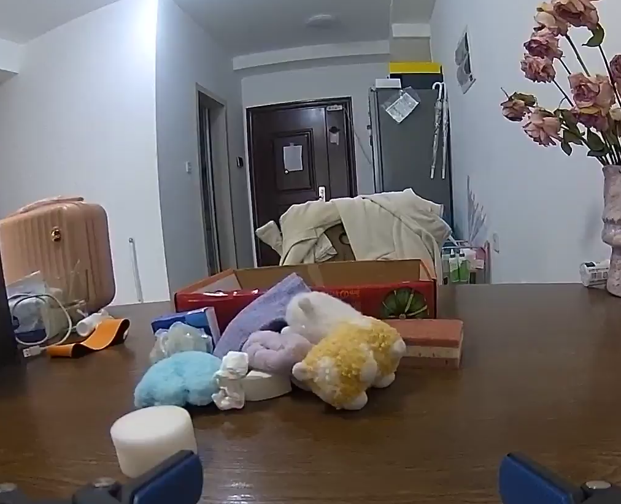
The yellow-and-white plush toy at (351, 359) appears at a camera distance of 34 centimeters.
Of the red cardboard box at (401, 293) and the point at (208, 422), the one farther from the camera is the red cardboard box at (401, 293).
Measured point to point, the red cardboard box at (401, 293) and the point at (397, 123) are 289 centimeters apart.
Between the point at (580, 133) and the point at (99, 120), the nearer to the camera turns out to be the point at (580, 133).
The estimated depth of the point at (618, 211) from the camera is 66 centimeters.
